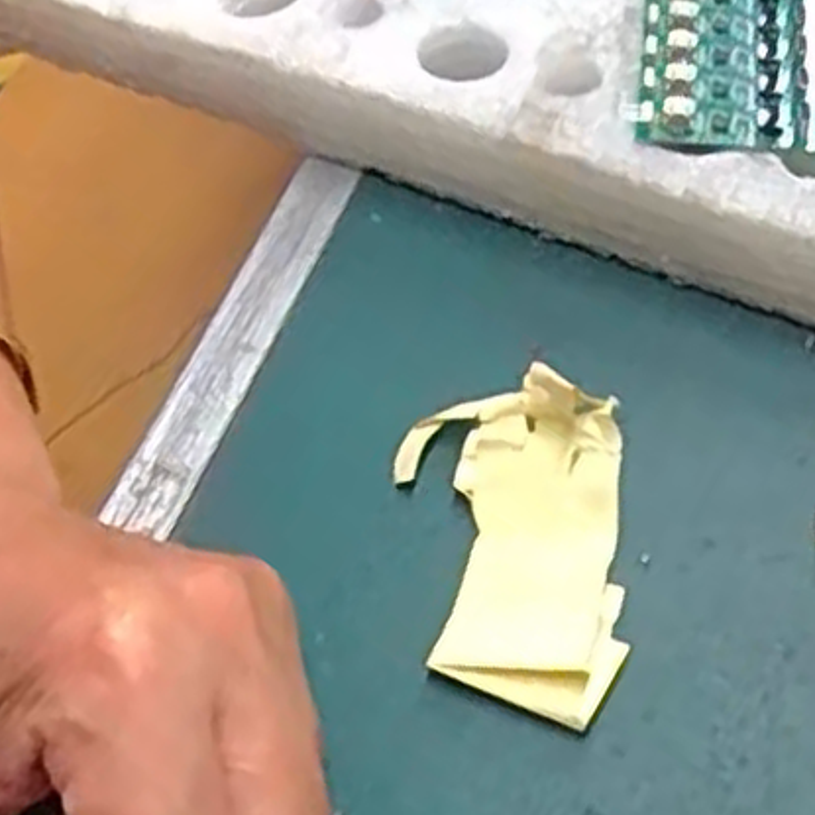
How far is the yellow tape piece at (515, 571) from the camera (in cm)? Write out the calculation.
Endpoints: (541, 362), (553, 724)
Actual size: about 8.3 cm
Size in the image = sqrt((553 - 541)^2 + (724 - 362)^2) = 362 px
Focal length: about 1280 px
Depth = focal length * actual size / size in the image = 1280 * 8.3 / 362 = 29.3 cm
